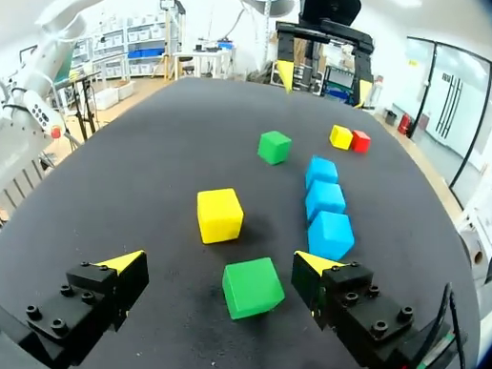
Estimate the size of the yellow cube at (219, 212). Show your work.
Actual span ≈ 4.1 cm
Edge pixels: (216, 190), (223, 240)
Apparent span = √((223 − 216)² + (240 − 190)²) = 50 px
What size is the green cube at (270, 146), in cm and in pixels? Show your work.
Actual span ≈ 3.8 cm
Edge pixels: (259, 144), (288, 151)
Apparent span = √((288 − 259)² + (151 − 144)²) = 30 px
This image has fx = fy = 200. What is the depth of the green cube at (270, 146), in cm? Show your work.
Distance from the camera = focal length × actual span ÷ apparent span = 200 × 3.8 ÷ 30 = 25.3 cm
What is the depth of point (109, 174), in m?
0.213
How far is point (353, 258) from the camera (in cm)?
15.1
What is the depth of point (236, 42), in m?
3.256
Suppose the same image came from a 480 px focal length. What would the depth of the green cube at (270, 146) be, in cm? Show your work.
Distance from the camera = focal length × actual span ÷ apparent span = 480 × 3.8 ÷ 30 = 60.8 cm
